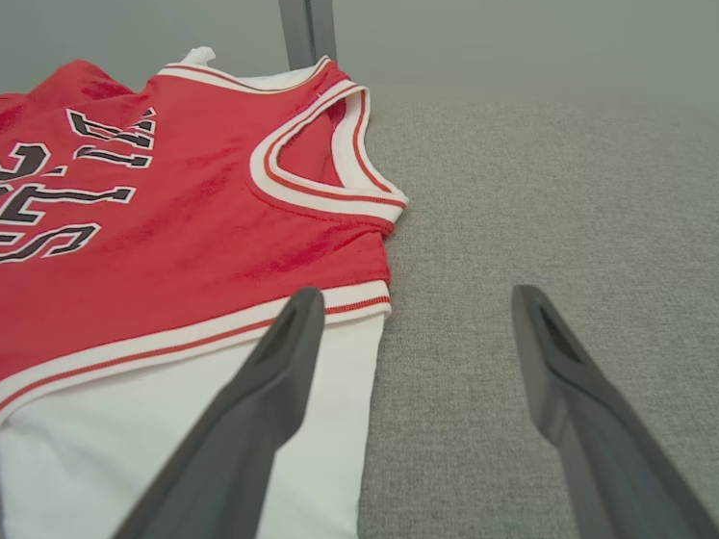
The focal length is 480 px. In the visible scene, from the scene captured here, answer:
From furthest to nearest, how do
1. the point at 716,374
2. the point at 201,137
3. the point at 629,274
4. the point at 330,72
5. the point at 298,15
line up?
the point at 298,15 > the point at 330,72 > the point at 201,137 > the point at 629,274 > the point at 716,374

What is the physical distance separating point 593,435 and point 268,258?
0.585 feet

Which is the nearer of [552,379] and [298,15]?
[552,379]

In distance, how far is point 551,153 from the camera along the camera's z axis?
30.9 centimetres

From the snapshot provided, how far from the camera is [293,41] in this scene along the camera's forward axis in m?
0.685

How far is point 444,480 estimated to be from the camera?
16.4 cm

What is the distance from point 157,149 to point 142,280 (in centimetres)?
10.9

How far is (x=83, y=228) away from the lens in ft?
0.819

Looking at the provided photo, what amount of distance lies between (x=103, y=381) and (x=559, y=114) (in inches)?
13.76

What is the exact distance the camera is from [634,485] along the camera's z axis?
0.200 feet

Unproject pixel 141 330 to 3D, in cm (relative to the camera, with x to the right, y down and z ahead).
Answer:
(-8.7, 2.5, 20.0)

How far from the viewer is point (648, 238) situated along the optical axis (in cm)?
24.4

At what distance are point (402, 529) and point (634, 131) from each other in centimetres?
32.5

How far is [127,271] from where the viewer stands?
228 mm

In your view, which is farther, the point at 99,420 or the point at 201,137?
the point at 201,137

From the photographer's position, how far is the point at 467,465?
0.166 metres

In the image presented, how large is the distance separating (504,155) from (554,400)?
0.258 meters

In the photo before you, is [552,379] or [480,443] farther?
[480,443]

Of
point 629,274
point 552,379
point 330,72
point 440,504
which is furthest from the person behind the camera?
point 330,72

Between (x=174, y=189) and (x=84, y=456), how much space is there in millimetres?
149

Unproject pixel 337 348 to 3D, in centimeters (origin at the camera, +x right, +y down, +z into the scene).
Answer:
(-0.8, 3.2, 19.2)

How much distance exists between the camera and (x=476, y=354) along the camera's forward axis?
0.195 m

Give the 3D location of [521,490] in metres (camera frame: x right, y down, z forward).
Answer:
(0.056, 0.076, 0.160)
